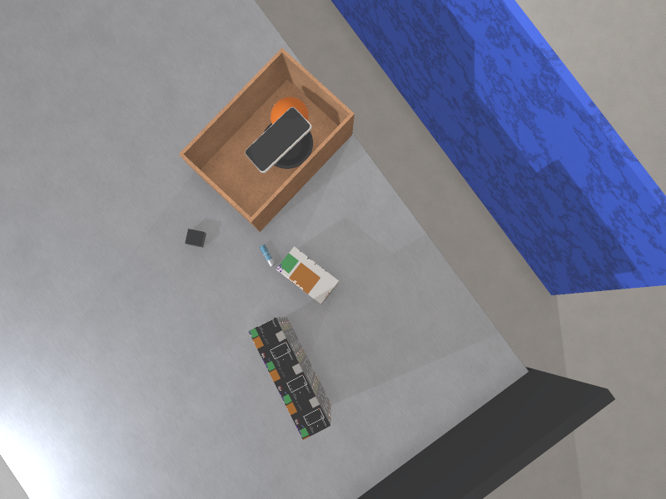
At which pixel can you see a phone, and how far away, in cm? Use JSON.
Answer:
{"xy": [278, 140], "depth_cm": 148.2}

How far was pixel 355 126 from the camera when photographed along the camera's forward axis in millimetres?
2423

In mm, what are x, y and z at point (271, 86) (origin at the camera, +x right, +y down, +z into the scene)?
(-133, -356, 1568)

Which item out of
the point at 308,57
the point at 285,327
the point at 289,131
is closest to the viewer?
the point at 285,327

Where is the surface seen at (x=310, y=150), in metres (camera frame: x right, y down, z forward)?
(-0.048, -0.217, 1.573)

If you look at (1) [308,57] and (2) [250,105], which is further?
(1) [308,57]

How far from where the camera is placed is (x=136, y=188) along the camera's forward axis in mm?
1603

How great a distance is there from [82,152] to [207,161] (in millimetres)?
280

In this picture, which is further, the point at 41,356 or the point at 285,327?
the point at 41,356

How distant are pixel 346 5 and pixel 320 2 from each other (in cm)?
16.0

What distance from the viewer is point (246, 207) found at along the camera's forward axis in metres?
1.60

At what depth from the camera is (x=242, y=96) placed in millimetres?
1466

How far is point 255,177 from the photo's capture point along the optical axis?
1.60 m

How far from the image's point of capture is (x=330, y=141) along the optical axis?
4.812 feet

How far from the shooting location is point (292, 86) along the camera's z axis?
1621mm

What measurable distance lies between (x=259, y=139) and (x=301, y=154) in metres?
0.13

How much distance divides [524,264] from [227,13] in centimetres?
128.7

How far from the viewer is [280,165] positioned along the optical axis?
158.1 cm

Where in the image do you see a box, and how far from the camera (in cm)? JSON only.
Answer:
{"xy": [307, 275], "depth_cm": 150.8}
